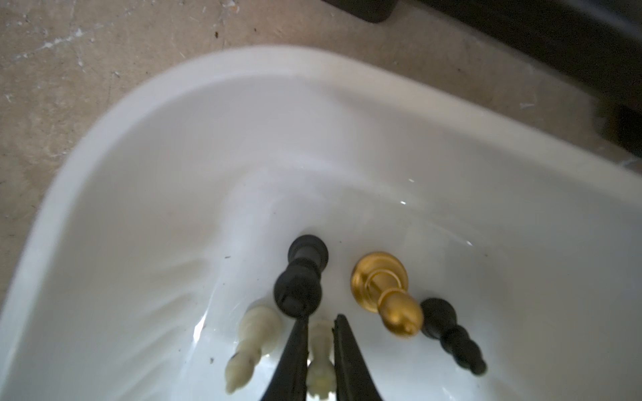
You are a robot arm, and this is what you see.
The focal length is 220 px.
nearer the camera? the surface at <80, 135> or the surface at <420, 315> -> surface at <420, 315>
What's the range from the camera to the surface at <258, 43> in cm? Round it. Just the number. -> 11
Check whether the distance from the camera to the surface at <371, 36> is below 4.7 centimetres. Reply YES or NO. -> NO
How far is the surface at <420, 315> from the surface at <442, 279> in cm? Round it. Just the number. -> 4
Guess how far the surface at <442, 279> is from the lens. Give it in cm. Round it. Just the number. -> 11
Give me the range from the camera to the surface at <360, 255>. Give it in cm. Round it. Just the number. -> 11
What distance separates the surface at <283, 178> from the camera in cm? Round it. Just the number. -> 11
